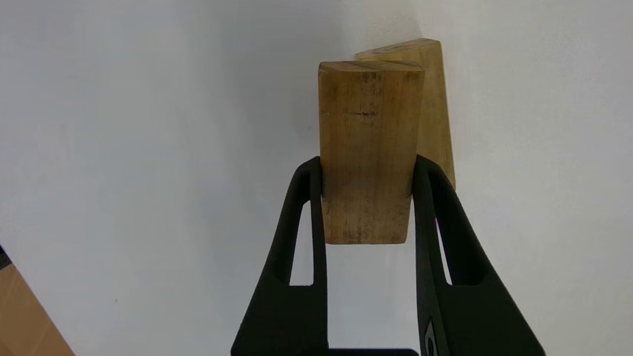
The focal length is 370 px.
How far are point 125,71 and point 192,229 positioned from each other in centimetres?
9.6

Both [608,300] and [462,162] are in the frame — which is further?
[608,300]

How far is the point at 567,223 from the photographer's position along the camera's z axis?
0.725 ft

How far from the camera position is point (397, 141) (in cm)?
12.7

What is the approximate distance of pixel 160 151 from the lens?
0.689ft

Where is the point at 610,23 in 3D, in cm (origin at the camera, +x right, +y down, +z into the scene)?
(15.0, -7.9, 18.3)

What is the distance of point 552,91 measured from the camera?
0.639 ft

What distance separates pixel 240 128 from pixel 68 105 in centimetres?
9.2

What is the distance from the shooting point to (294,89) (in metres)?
0.198

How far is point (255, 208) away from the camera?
0.725 ft

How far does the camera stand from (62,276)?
23.5cm

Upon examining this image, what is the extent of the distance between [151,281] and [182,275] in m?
0.021

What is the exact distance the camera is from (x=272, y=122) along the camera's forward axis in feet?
0.668

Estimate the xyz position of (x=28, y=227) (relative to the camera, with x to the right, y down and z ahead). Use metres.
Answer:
(-0.173, 0.030, 0.224)

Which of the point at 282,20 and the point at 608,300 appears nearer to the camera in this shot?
the point at 282,20

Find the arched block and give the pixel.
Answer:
(437, 109)

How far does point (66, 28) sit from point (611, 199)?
318mm

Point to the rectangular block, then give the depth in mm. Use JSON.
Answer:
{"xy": [369, 150], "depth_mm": 128}

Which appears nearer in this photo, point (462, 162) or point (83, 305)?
point (462, 162)
